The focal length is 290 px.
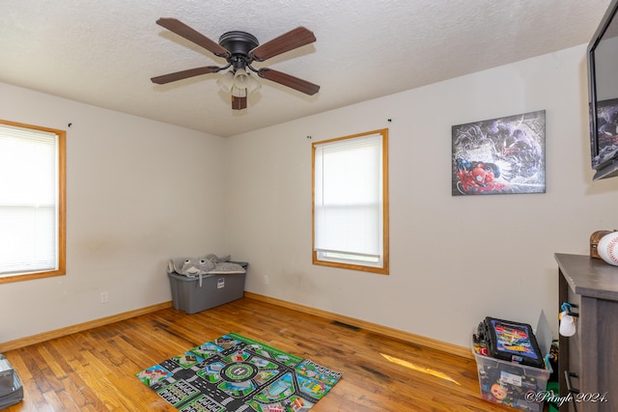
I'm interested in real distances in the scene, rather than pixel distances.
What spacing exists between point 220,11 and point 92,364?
9.53ft

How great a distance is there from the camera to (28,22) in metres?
1.83

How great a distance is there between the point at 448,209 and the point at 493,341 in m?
1.11

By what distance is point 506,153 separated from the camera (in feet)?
7.69

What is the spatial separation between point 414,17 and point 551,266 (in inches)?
81.6

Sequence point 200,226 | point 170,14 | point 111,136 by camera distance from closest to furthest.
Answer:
point 170,14 → point 111,136 → point 200,226

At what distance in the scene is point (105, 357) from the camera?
8.32ft

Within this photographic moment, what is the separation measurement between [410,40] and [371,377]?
2.52m

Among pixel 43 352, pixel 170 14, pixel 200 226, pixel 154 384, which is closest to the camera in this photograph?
pixel 170 14

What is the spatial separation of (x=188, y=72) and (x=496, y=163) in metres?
2.45

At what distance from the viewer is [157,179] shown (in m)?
3.85

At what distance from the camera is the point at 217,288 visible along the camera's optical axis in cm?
387

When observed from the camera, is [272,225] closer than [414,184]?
No

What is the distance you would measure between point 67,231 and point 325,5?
334 centimetres

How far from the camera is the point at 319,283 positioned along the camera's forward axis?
3.55 metres

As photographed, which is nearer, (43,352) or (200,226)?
(43,352)

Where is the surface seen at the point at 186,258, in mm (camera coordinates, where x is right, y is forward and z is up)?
(-1740, 4109, -743)

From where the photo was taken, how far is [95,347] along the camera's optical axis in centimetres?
273

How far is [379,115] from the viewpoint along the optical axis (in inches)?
121

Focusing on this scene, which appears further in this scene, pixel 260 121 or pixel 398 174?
pixel 260 121

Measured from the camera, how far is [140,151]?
3.69 meters

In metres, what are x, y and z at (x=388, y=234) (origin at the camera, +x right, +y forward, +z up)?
(0.83, 2.99, -0.30)

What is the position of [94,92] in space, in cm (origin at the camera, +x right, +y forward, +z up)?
(-216, 291, 115)
